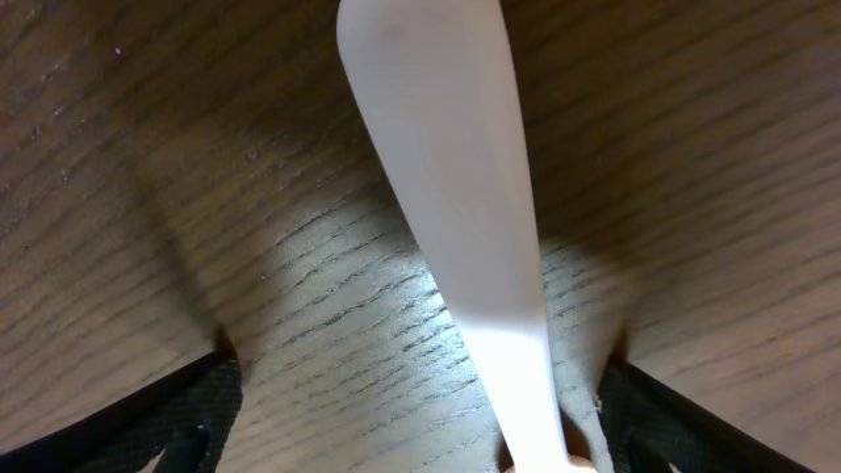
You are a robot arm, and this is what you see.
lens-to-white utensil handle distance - 6.1 cm
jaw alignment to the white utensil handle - 0.1 cm right, then 7.0 cm up
